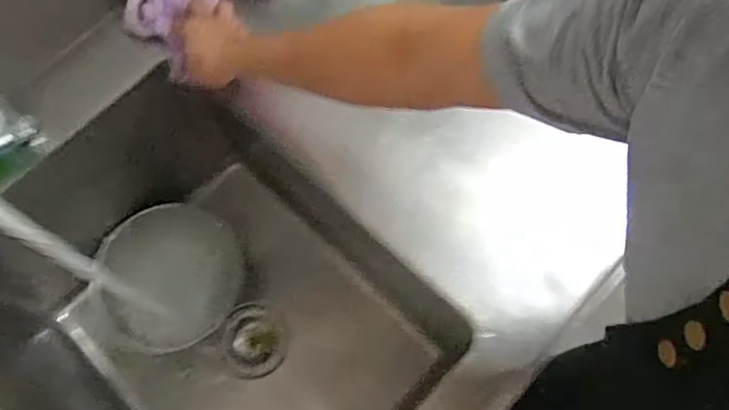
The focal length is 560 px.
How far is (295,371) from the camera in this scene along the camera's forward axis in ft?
2.943

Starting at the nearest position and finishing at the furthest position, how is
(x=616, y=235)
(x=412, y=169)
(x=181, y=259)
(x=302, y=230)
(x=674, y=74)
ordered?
1. (x=674, y=74)
2. (x=616, y=235)
3. (x=412, y=169)
4. (x=181, y=259)
5. (x=302, y=230)

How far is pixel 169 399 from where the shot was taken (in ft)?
2.803

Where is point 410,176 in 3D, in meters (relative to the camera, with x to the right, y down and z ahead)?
(0.053, -0.032, 0.647)

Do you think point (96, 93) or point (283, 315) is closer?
point (96, 93)

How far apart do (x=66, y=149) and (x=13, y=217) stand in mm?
269

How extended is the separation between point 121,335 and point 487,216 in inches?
22.98

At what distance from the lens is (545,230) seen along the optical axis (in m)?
0.598

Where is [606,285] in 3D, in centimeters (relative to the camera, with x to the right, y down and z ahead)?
(25.0, 8.3, 57.6)

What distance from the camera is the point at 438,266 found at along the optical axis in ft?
2.027

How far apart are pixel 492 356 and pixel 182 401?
20.43 inches

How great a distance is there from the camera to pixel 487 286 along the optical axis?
23.78 inches

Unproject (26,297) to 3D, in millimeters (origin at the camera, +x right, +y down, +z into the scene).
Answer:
(-500, 138, 833)

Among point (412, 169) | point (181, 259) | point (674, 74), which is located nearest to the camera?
point (674, 74)

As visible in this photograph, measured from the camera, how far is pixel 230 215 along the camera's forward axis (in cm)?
92.4

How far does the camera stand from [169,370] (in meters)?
0.864

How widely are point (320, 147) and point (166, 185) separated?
13.03 inches

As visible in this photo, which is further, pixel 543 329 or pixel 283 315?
pixel 283 315

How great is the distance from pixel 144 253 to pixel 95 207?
9.6 cm

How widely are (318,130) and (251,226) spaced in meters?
0.330

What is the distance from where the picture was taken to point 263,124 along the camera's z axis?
672mm

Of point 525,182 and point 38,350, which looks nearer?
point 525,182

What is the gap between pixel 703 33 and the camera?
23.4 cm
